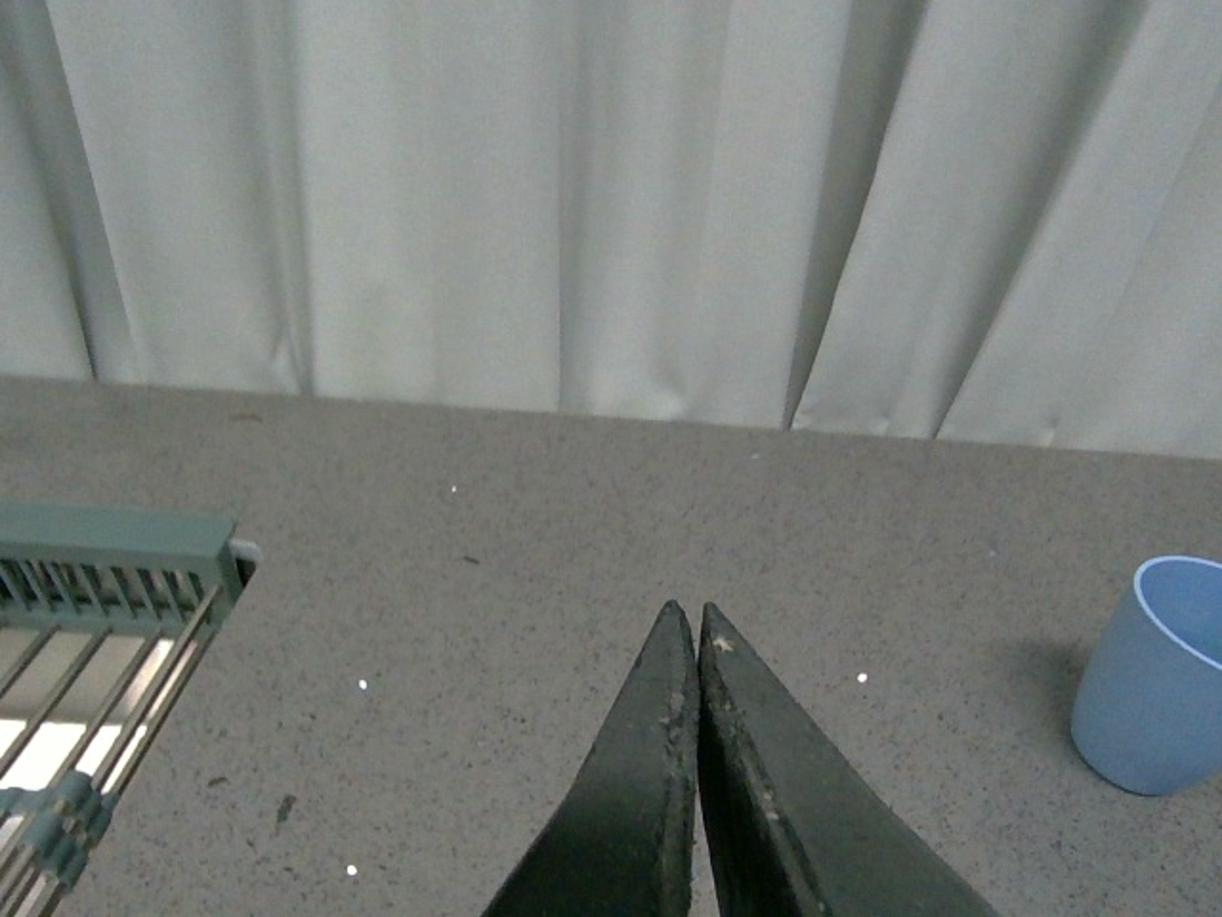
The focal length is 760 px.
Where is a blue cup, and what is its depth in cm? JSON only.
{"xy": [1156, 673], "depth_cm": 33.8}
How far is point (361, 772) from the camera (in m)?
0.352
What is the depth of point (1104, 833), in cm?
35.8
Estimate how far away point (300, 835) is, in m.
0.328
